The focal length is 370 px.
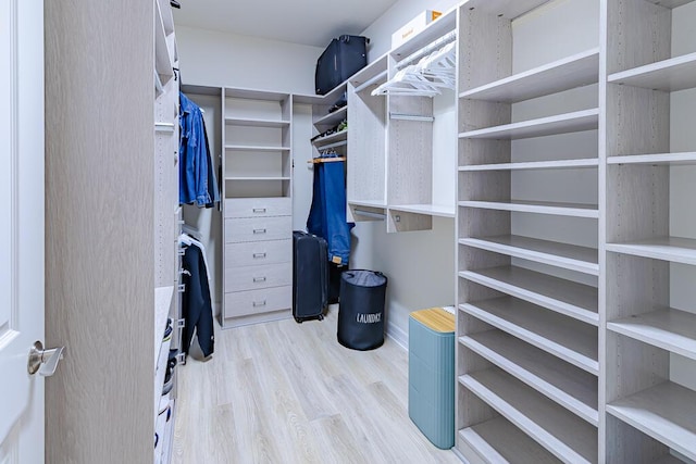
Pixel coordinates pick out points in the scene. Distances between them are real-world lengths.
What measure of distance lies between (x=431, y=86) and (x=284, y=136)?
1.83 metres

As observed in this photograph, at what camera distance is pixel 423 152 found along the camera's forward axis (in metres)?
2.48

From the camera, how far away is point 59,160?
86 cm

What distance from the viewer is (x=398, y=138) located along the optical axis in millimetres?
2396

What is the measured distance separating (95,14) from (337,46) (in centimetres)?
258

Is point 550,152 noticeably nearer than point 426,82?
Yes

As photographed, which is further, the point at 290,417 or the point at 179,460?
the point at 290,417

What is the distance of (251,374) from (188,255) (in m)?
0.95

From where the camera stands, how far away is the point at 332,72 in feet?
10.7

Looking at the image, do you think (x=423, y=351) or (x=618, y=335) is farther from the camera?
(x=423, y=351)

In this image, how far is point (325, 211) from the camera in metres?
3.49

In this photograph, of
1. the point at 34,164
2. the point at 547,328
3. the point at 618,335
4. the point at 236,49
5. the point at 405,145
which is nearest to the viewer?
the point at 34,164

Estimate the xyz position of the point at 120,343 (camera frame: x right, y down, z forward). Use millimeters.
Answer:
(-574, 282, 933)

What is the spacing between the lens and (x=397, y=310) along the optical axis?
3.06 metres

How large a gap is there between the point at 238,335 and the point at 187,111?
6.07 ft

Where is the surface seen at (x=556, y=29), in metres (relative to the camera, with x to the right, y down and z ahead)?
(0.93, -0.90, 1.65)

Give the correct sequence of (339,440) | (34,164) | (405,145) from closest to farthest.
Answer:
1. (34,164)
2. (339,440)
3. (405,145)

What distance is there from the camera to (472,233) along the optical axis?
5.72ft

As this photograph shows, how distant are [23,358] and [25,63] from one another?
56cm

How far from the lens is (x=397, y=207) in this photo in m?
2.34

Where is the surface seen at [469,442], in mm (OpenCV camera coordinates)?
(559, 972, 1704)

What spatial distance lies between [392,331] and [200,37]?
10.3ft

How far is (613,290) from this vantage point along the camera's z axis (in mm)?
1125
